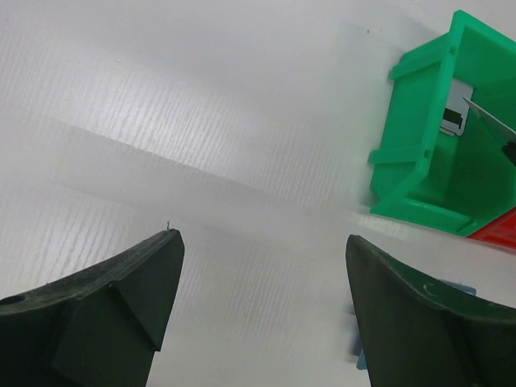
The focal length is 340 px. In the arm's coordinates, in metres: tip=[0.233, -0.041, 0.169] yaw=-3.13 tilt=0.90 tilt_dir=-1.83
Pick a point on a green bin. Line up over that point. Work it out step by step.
Green bin: at (437, 180)
Where the gripper would land: (211, 212)
Error right in the image ≈ 0.248 m
Error up in the image ≈ 0.033 m
Image right, in the arm's axes = (cos(yaw), sin(yaw)) = (cos(-3.13), sin(-3.13)) = (-1.000, -0.012)
Image up, in the arm's axes = (-sin(yaw), cos(yaw)) = (0.012, -1.000)
Move = error right · image right + error up · image up = 0.248 · (-1.000, -0.012) + 0.033 · (0.012, -1.000) = (-0.248, -0.036) m
Target = tip + move = (0.233, -0.041) + (-0.248, -0.036) = (-0.015, -0.077) m
Length of the move = √((-0.248)² + (-0.036)²) = 0.251 m
Lined up before moving (within 0.02 m)? 0.251 ≥ 0.02, so no
